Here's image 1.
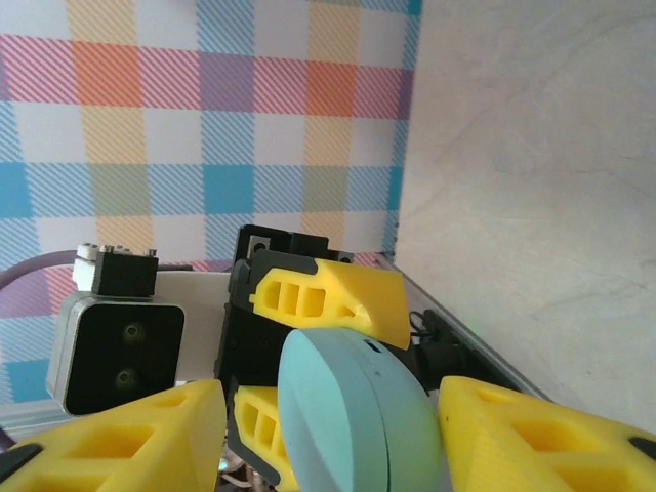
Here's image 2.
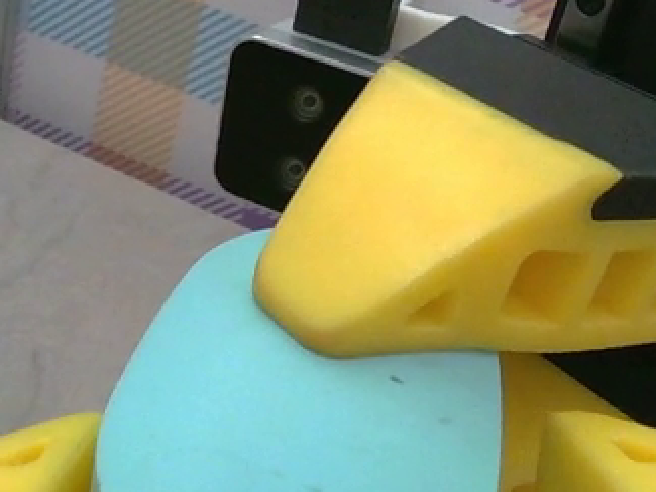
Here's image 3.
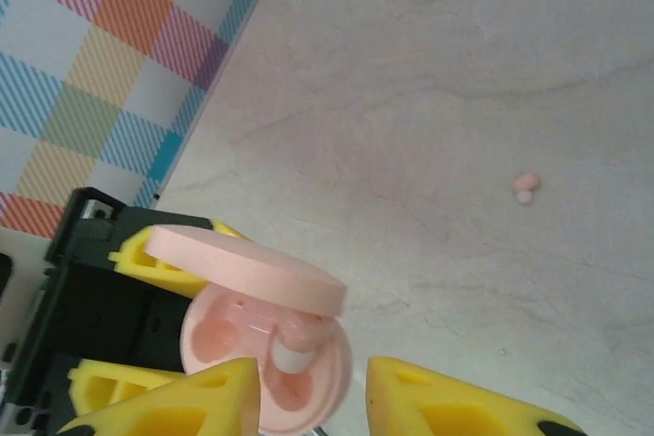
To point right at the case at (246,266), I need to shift 0.6 in to the left and 0.8 in up.
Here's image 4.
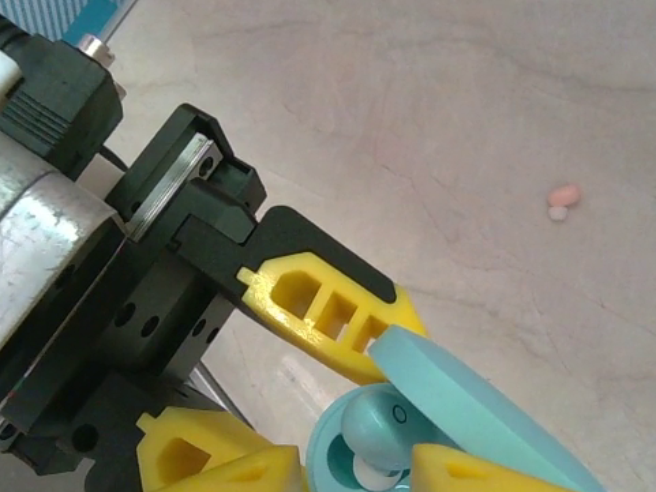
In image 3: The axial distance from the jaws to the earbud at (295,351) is 0.7 in.
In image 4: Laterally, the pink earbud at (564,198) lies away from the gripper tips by 5.8 in to the right.
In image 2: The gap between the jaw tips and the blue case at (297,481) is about 0.8 in.
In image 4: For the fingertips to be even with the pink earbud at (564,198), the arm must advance 11.2 in.
